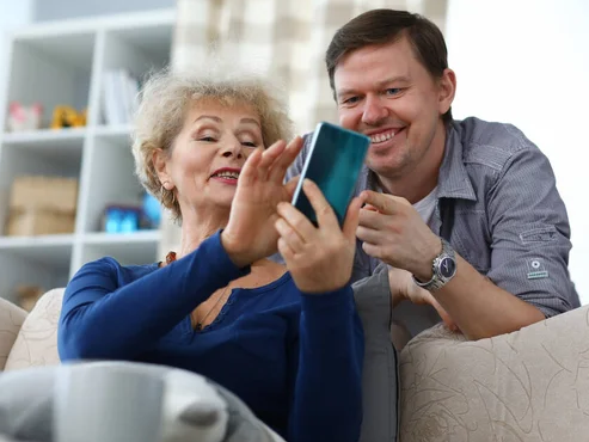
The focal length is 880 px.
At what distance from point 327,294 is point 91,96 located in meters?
2.90

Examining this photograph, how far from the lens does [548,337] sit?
1.32 meters

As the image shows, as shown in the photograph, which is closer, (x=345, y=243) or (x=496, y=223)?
(x=345, y=243)

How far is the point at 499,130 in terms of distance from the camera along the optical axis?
1860 millimetres

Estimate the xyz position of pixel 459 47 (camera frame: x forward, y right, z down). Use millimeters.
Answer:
(3303, 620, -654)

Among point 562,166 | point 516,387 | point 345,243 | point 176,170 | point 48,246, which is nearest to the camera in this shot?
point 345,243

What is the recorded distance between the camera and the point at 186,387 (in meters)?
0.86

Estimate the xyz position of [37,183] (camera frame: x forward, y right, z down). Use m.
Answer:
(3.82, -1.10, -0.16)

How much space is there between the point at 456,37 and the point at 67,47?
1.80 m

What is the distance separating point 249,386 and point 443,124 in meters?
0.90

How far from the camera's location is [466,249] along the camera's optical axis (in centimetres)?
177

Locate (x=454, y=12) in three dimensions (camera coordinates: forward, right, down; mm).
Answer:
(3346, 610, -795)

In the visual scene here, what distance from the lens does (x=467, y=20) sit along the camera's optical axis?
10.9 feet

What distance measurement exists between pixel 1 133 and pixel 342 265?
3134mm

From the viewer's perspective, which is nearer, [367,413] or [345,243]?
[345,243]

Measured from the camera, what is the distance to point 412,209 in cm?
145

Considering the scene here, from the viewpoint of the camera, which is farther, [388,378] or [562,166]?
[562,166]

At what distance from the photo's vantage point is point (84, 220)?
370cm

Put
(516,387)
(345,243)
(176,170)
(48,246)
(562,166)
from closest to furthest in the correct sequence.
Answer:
1. (345,243)
2. (516,387)
3. (176,170)
4. (562,166)
5. (48,246)

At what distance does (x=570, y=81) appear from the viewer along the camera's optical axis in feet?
10.2

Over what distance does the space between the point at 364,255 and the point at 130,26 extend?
2354 millimetres

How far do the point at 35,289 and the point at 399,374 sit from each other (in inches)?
107

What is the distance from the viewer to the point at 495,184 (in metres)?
1.76
